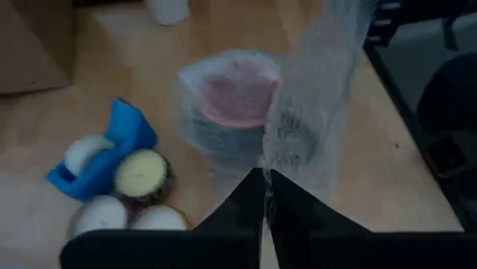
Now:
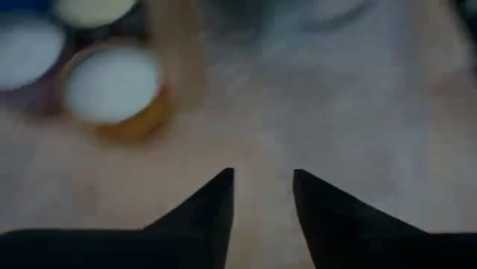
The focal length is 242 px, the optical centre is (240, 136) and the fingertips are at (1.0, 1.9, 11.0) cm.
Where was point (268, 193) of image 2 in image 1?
out of view
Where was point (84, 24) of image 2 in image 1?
[137, 194]
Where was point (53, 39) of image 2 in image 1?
[119, 210]
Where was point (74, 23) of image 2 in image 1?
[131, 193]
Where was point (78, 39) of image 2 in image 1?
[134, 204]
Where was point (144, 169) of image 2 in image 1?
out of view
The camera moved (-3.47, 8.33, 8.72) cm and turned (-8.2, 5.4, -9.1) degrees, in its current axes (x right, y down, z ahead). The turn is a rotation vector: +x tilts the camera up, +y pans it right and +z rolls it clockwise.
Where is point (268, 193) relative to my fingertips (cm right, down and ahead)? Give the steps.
In image 1: out of view, so can't triangulate
Depth ≈ 17.0 cm
Right of the camera = (x − centre x) × depth / focal length = (268 − 240) × 17.0 / 242 = 2.0 cm
Down from the camera = (y − centre y) × depth / focal length = (193 − 136) × 17.0 / 242 = 4.0 cm
From the fingertips = (right, down, depth) − fingertips = (2.0, 4.0, 17.0) − (1.0, 1.9, 11.0) = (1.0, 2.1, 6.0) cm
Between the fingers? no
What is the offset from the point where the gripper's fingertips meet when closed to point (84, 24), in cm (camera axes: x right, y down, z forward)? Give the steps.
In image 1: (137, 194)
Lens distortion: small
Without the rotation = (137, 194) rotated by (8.2, -5.4, 9.1) degrees = (106, 141)
Shift in y = 141 − 24 = 117 px
Pixels from centre = 141 − 136 = 5 px
Depth = (focal length × move down − pixels from centre × move ahead) / shift = (242 × 8.33 − 5 × 8.72) / 117 = (2015.86 − 43.6) / 117 = 1972.26 / 117 = 16.9 cm
Right of the camera = (x − centre x) × depth / focal length = (84 − 240) × 16.9 / 242 = -10.9 cm
Down from the camera = (y − centre y) × depth / focal length = (24 − 136) × 16.9 / 242 = -7.8 cm
From the fingertips = (right, down, depth) − fingertips = (-10.9, -7.8, 16.9) − (1.0, 1.9, 11.0) = (-11.9, -9.7, 5.9) cm
Between the fingers? no
